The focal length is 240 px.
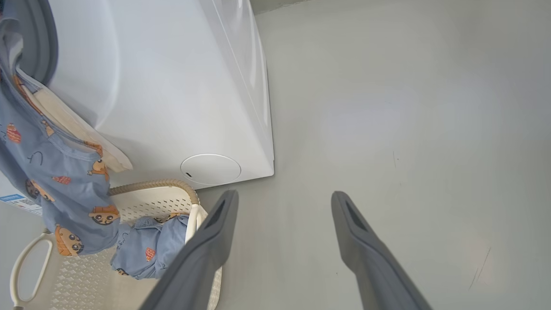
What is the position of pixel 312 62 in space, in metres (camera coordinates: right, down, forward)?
(0.102, -0.252, 0.647)

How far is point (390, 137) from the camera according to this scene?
0.47 metres

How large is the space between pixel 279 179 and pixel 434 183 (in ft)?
0.90

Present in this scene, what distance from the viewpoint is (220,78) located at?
0.27 meters

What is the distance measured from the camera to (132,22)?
21.2cm

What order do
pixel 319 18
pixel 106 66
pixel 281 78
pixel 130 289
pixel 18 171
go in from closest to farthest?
1. pixel 106 66
2. pixel 18 171
3. pixel 130 289
4. pixel 281 78
5. pixel 319 18

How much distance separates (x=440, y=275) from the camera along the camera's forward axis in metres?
0.32

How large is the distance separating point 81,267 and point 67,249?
13.4cm

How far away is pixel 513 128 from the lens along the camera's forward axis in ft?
1.37

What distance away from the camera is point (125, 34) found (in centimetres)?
22.0

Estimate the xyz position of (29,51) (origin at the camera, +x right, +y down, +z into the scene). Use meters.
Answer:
(-0.258, -0.109, 0.238)

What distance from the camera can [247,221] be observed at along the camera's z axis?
0.44m

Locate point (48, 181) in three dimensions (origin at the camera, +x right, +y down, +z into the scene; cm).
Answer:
(-28.7, 3.4, 29.0)

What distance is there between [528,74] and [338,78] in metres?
0.40

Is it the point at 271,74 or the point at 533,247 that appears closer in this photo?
the point at 533,247

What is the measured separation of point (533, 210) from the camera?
338mm

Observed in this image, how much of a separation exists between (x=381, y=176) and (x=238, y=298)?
0.32 meters

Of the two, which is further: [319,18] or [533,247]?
[319,18]

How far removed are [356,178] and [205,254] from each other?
0.40m

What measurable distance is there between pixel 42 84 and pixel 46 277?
0.941 feet

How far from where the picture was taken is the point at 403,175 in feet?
1.37

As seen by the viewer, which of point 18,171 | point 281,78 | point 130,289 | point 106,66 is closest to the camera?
point 106,66
